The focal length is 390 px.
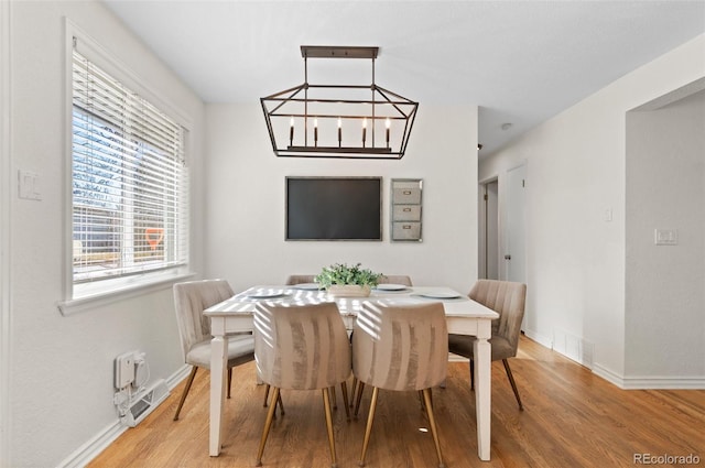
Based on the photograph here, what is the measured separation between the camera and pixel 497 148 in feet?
17.9

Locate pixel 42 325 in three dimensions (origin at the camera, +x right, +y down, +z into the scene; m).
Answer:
(-1.36, 0.40, 1.73)

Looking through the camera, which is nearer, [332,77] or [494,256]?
[332,77]

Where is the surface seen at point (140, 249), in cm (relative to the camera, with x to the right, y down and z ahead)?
(-145, 11, 270)

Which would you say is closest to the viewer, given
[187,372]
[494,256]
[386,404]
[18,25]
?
[18,25]

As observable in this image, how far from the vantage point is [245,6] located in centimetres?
219

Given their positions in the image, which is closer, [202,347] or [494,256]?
[202,347]

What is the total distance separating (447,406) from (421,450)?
0.62m

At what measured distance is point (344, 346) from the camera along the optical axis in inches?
79.6

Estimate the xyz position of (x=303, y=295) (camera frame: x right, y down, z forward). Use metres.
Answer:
(-0.32, 0.40, 2.58)

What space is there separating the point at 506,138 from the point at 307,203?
2.77 metres

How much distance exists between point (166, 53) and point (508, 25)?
7.42ft

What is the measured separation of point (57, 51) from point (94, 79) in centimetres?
34

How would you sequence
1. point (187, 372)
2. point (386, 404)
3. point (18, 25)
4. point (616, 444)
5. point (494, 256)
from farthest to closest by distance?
point (494, 256)
point (187, 372)
point (386, 404)
point (616, 444)
point (18, 25)

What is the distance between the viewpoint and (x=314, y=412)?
2.57 metres

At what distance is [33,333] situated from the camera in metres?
1.67

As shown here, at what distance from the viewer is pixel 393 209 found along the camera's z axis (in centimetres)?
378

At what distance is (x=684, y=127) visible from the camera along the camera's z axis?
3.05 meters

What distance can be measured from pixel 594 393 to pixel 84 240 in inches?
137

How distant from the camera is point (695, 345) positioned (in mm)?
3010

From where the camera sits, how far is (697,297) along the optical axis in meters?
3.00

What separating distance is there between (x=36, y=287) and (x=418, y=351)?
5.67 ft

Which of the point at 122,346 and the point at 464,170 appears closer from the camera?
the point at 122,346
